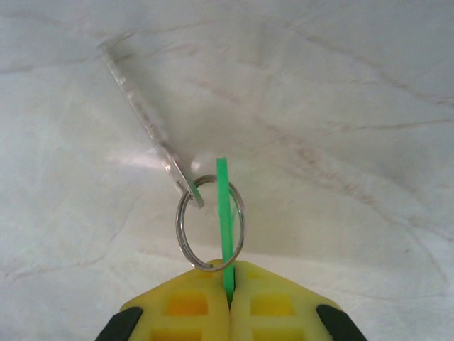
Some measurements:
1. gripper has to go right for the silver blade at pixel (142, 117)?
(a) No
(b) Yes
(a) No
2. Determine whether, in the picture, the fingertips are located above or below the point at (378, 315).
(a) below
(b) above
(b) above
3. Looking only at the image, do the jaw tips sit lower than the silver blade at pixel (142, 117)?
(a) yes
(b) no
(a) yes
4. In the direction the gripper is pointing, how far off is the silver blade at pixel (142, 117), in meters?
0.018 meters
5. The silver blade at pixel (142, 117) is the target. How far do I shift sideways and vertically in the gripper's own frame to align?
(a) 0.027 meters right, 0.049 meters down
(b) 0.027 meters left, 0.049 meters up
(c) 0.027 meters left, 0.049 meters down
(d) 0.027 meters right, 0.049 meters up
(b) 0.027 meters left, 0.049 meters up
